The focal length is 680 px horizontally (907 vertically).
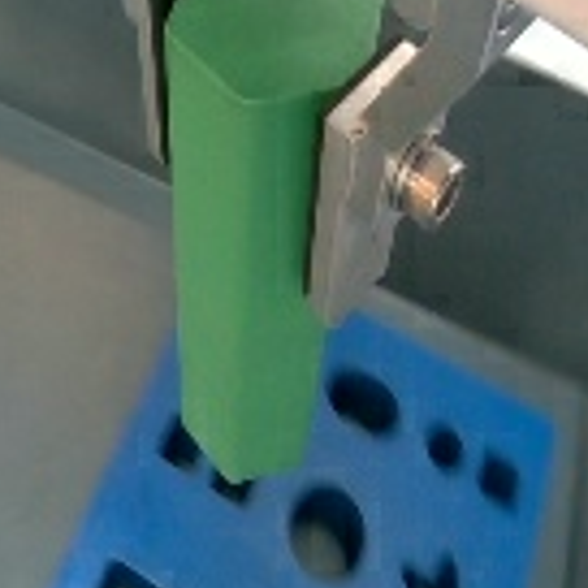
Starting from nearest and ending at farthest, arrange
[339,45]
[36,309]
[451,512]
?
[339,45]
[451,512]
[36,309]

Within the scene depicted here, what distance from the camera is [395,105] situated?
4.48 inches

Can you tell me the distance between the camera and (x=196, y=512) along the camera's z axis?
1.198 ft

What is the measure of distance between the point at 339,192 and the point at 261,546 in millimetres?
271

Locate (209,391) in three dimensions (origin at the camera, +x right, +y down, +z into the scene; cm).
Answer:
(-2.1, 1.8, 16.8)

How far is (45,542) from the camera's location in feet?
1.29

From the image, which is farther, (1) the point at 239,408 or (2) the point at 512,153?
(2) the point at 512,153

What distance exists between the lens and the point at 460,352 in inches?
19.38

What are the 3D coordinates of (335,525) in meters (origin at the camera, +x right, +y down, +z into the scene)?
(0.024, 0.106, 0.412)

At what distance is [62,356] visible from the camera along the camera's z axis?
1.464 feet

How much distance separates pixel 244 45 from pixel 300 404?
0.08m

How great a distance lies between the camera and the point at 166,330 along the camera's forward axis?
466mm

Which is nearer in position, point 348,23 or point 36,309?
point 348,23

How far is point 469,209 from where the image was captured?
45.5cm

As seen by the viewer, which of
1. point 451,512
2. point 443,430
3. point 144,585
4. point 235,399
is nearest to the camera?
point 235,399

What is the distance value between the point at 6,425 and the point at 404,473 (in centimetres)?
25.1

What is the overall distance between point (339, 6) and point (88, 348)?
0.36m

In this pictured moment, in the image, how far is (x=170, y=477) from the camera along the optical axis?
37.1cm

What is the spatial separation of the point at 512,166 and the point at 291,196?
1.091 ft

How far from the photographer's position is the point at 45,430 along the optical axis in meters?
0.42

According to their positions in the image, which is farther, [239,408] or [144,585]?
[144,585]

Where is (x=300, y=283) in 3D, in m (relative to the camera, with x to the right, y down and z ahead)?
(0.001, -0.002, 0.145)

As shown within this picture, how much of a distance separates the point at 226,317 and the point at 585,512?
37.2 centimetres
